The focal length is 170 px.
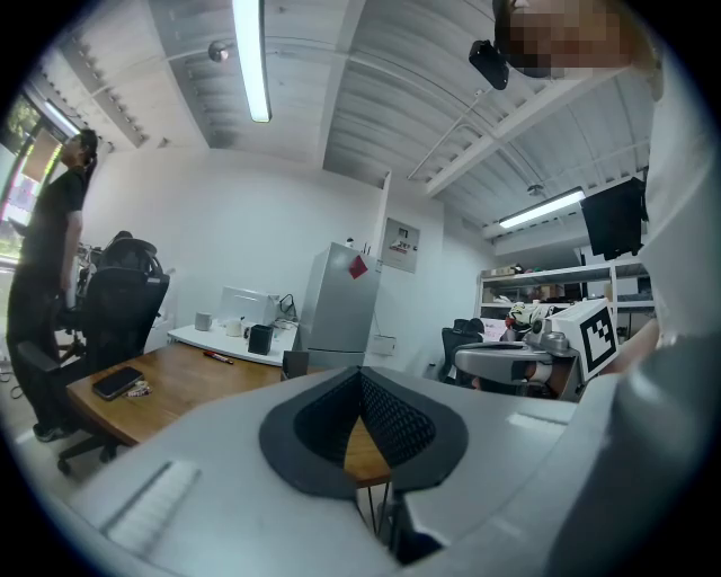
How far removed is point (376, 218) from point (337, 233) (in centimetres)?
59.8

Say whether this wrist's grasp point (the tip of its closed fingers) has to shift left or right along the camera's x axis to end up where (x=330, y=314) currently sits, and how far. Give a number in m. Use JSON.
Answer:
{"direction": "left", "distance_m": 0.238}

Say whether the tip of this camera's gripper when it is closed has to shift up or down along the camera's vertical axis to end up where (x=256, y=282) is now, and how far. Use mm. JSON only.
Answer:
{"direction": "up", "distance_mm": 100}

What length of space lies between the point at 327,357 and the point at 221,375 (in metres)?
0.88

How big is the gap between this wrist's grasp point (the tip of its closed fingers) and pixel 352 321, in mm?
1279

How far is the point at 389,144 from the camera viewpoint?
166.6 cm

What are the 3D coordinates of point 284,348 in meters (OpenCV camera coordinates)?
(-0.407, 0.333, 0.835)

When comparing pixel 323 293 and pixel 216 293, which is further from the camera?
pixel 216 293

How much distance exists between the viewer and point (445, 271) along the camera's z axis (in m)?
2.43

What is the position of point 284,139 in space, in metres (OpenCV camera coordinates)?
(-0.959, -1.859, 1.638)

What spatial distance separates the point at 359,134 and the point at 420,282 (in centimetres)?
192.3

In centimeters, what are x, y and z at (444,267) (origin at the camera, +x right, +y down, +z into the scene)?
(127.6, -28.8, 243.2)

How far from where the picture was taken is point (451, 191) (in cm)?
220.2

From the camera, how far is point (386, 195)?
199.7 centimetres

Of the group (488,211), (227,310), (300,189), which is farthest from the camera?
(488,211)

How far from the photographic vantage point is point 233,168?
1.64 metres

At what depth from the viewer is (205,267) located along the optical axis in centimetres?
151.7

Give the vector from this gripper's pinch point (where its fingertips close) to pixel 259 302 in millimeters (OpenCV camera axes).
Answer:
(-626, 45, 842)

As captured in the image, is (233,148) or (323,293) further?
(233,148)

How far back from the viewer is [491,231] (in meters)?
2.70

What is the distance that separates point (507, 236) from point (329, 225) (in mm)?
3477

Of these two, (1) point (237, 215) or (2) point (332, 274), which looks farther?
(1) point (237, 215)

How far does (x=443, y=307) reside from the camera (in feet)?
7.74

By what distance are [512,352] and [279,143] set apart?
2765 millimetres

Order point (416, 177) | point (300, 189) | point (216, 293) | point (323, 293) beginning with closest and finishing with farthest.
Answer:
1. point (323, 293)
2. point (216, 293)
3. point (300, 189)
4. point (416, 177)

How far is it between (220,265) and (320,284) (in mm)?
1318

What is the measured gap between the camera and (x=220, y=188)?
158.1 cm
